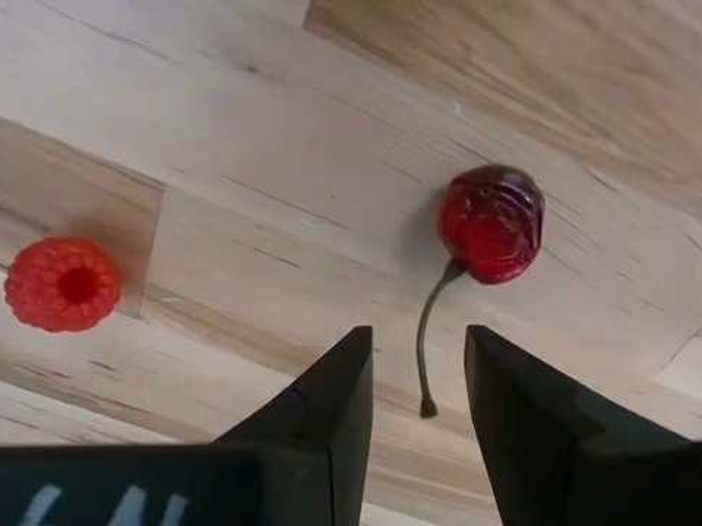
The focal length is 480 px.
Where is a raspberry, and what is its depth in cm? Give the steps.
Pixel: (60, 284)
Opposite edges: (62, 238), (62, 330)
Size in pixels = 330 - 238 = 92 px
Actual size ≈ 2.1 cm
Distance from the camera = focal length · actual size / size in pixels = 480 · 2.1 / 92 = 11.0 cm
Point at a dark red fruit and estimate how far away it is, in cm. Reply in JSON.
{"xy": [493, 202], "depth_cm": 10.2}
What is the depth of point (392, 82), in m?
0.098
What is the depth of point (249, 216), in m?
0.115
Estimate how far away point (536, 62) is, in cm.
9.5
